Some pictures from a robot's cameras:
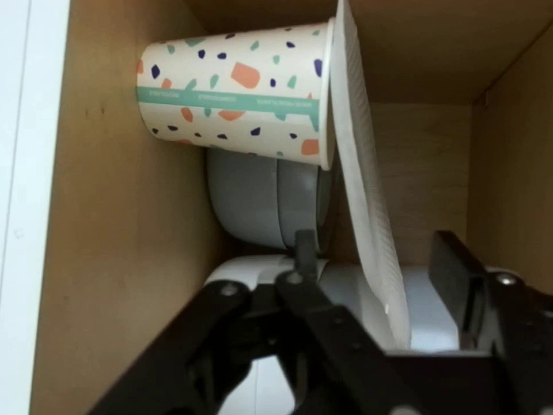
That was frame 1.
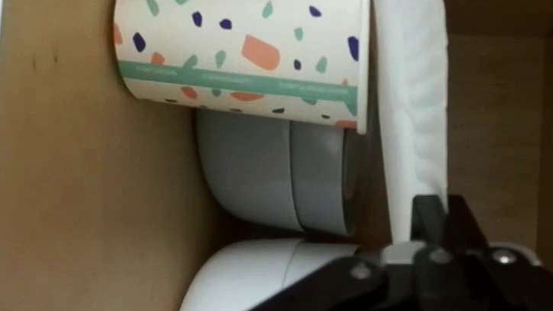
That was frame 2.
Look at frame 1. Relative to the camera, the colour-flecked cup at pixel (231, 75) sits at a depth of 23.3 centimetres.
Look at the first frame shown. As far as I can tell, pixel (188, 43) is 25.2 centimetres from the camera.
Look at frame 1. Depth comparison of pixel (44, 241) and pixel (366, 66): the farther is pixel (366, 66).
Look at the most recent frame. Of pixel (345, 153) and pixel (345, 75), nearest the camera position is pixel (345, 75).
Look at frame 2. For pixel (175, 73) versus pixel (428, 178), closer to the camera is pixel (428, 178).
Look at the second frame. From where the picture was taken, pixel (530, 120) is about 45.5 centimetres away.
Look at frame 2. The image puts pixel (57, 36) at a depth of 22.4 centimetres.
